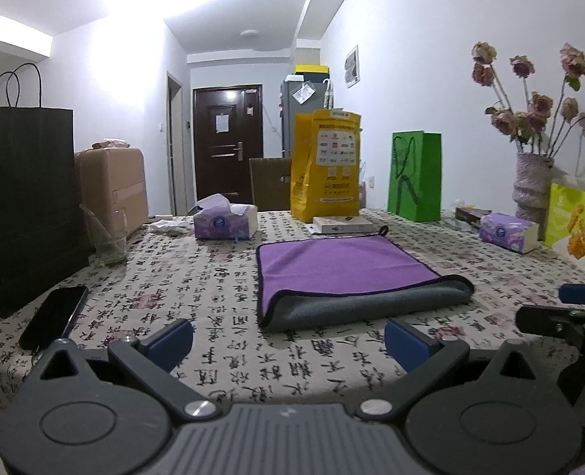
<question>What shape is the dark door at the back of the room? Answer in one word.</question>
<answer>Rectangular</answer>
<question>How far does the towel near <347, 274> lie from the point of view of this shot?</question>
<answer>Approximately 18.4 inches</answer>
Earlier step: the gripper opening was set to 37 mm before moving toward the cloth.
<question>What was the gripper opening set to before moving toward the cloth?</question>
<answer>37 mm</answer>
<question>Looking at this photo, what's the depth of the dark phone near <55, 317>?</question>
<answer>Approximately 11.8 inches</answer>
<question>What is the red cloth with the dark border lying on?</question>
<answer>The cloth is purple, not red; it's on a floral-patterned surface.</answer>
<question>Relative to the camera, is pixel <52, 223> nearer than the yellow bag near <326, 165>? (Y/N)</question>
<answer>Y</answer>
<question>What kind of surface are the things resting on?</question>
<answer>They are on a flat surface with a floral pattern.</answer>
